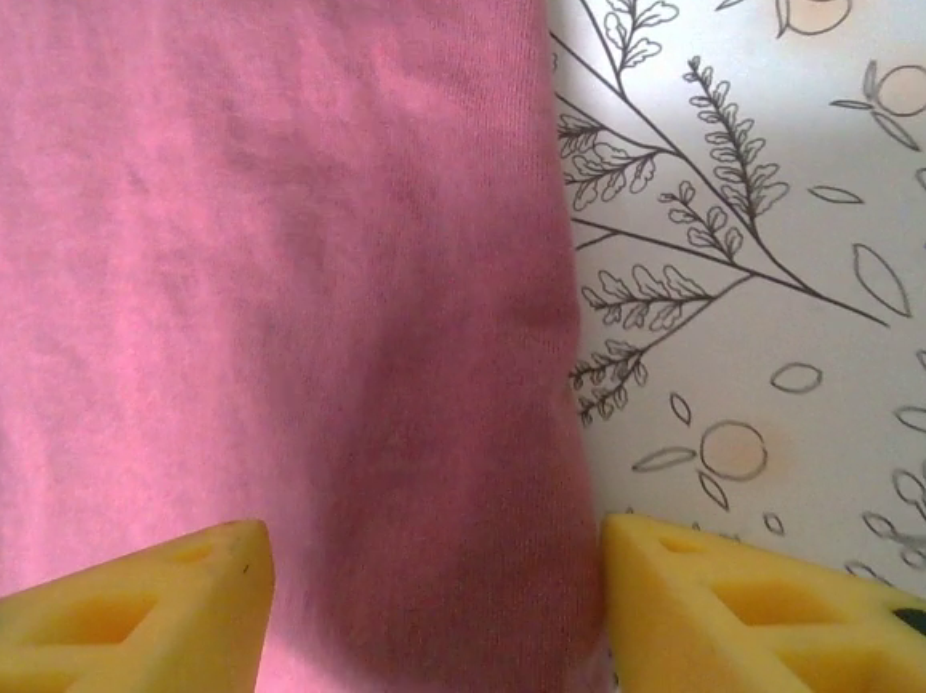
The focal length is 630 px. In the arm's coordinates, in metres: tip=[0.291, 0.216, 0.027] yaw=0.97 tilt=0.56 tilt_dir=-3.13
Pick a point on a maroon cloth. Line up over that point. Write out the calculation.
Maroon cloth: pixel (239, 228)
Where the gripper would land: (447, 533)
Offset right in the image: about -0.041 m
Offset up in the image: about 0.051 m
Image right, in the arm's axes = (cos(yaw), sin(yaw)) = (cos(0.97), sin(0.97)) = (0.565, 0.825)
Image up, in the arm's axes = (-sin(yaw), cos(yaw)) = (-0.825, 0.565)
Move = offset right * image right + offset up * image up = -0.041 * (0.565, 0.825) + 0.051 * (-0.825, 0.565) = (-0.065, -0.005) m
New position = tip + move = (0.291, 0.216) + (-0.065, -0.005) = (0.226, 0.211) m
Length of the move = sqrt((-0.065)^2 + (-0.005)^2) = 0.065 m
Lined up before the move (within 0.02 m)? 0.065 >= 0.02, so no
